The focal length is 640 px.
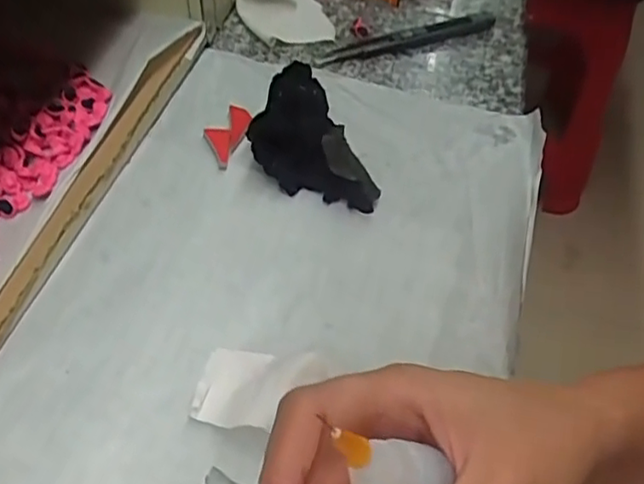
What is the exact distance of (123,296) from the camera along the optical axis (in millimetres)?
321

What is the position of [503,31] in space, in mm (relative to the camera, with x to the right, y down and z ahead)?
(142, -165, 499)

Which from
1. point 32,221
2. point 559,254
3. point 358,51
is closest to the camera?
point 32,221

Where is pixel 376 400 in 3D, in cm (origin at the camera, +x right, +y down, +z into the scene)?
(1.6, 4.7, 19.0)

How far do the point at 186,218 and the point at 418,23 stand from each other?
0.254m

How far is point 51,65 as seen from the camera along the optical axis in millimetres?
403

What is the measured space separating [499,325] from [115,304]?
0.196 metres

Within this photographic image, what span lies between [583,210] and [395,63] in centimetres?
116.1

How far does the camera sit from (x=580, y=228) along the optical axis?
1.497 m

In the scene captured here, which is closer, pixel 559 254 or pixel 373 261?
pixel 373 261

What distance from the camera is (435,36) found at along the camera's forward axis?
0.484 meters

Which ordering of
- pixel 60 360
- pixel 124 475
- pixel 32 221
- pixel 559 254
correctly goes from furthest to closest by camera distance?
pixel 559 254, pixel 32 221, pixel 60 360, pixel 124 475

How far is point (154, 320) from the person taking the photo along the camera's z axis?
12.28 inches

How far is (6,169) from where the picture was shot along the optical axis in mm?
342

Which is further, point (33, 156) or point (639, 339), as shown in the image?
point (639, 339)

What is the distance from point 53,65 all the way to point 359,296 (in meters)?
0.246

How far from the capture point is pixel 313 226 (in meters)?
0.356

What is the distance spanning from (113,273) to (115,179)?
0.068 meters

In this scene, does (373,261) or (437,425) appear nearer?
(437,425)

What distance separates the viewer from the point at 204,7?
44.3 cm

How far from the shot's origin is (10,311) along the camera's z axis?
0.300 m

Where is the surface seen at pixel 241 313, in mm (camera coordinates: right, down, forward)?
(-40, 36, 320)

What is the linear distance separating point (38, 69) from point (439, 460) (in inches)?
13.54
